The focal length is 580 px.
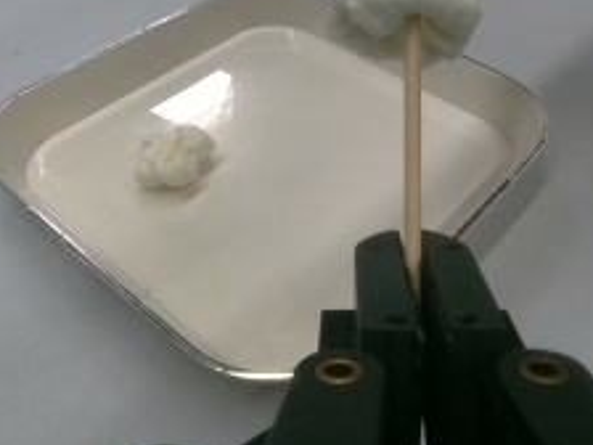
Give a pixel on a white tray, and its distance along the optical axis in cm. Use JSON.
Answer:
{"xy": [35, 115], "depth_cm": 21.1}

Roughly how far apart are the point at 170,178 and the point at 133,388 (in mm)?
67

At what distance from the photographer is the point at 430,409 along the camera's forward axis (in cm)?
7.9

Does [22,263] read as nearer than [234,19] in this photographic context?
Yes

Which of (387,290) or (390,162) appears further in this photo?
(390,162)

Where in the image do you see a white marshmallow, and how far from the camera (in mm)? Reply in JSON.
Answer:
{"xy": [403, 1], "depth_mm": 106}

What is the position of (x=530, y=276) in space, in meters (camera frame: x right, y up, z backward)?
(0.073, -0.017, -0.173)

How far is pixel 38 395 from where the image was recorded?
0.154 metres

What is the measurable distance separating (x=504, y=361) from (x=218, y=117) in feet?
0.571

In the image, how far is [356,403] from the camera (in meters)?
0.063

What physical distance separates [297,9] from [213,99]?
0.062 meters

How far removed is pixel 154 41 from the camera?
235 millimetres

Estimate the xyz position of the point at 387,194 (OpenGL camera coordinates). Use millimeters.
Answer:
(31, 9, -194)

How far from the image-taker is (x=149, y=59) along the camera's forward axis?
235mm

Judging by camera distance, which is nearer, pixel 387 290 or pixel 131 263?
pixel 387 290

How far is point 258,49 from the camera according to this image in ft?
0.829

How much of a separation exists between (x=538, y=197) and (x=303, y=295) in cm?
9.1

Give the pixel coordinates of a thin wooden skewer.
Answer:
(414, 128)

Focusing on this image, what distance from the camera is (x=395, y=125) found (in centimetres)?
21.7

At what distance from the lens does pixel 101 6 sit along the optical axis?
0.282 metres
